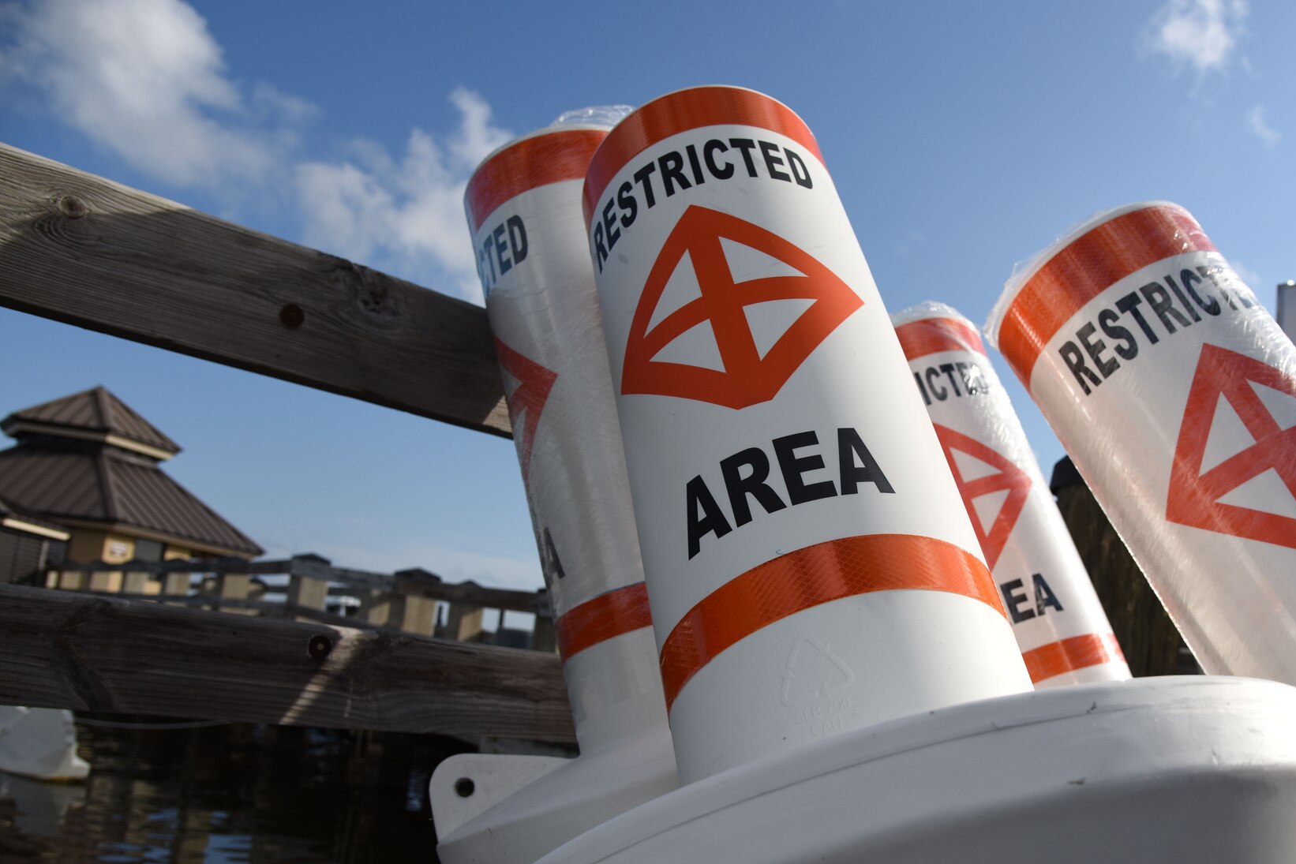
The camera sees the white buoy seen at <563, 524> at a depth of 58 in.
